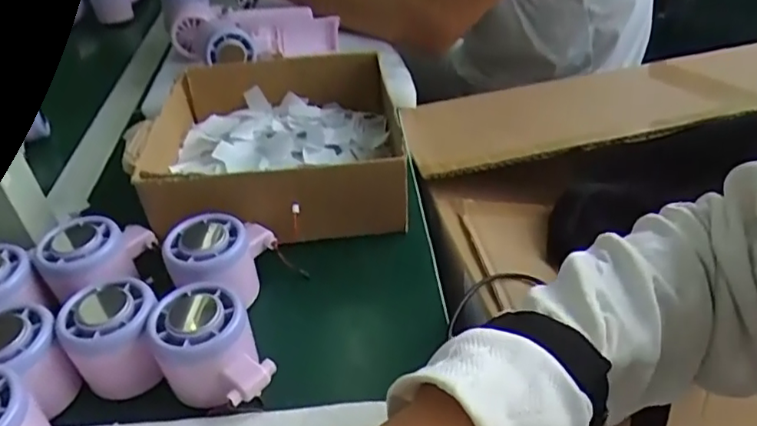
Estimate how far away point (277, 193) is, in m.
0.471
